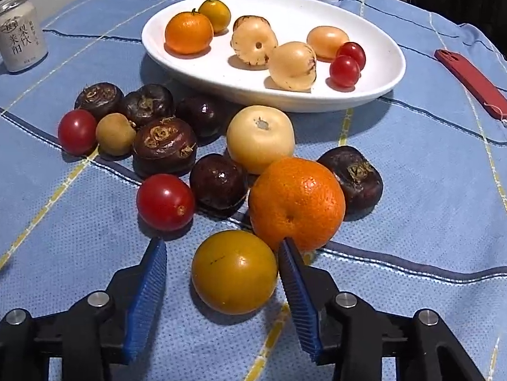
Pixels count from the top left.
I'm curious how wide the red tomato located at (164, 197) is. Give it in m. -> 0.030m
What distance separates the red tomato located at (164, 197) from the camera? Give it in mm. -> 141mm
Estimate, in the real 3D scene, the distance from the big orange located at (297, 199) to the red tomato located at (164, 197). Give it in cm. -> 6.4cm
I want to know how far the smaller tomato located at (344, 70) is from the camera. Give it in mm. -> 213mm
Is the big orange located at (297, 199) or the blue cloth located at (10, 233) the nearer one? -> The big orange
